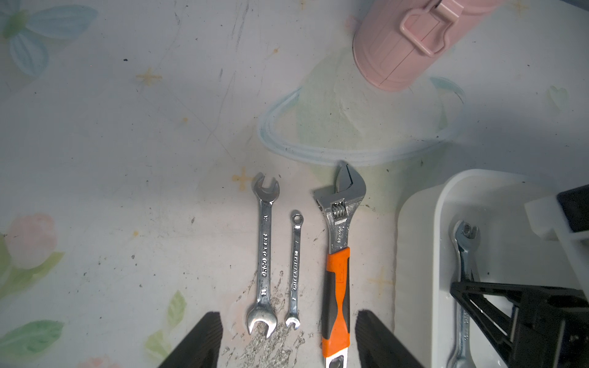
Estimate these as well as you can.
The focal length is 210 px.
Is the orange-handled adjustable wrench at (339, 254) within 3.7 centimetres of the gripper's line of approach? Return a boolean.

False

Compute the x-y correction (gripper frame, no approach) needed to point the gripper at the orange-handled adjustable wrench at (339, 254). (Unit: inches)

2.0 right / 2.4 down

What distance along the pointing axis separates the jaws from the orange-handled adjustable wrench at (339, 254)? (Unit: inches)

4.0

